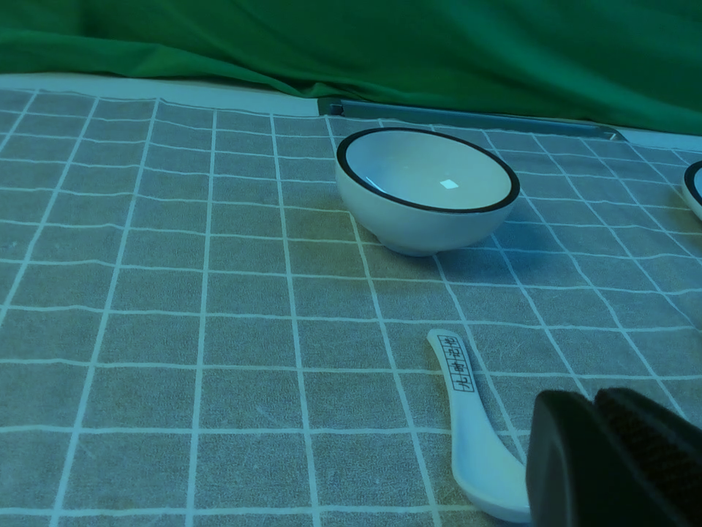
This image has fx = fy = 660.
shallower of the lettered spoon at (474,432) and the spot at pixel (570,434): spot at pixel (570,434)
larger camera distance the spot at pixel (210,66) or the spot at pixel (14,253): spot at pixel (210,66)
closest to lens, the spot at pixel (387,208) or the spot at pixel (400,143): spot at pixel (387,208)
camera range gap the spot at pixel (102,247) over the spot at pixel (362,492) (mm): 106
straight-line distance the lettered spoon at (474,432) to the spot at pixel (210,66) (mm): 430
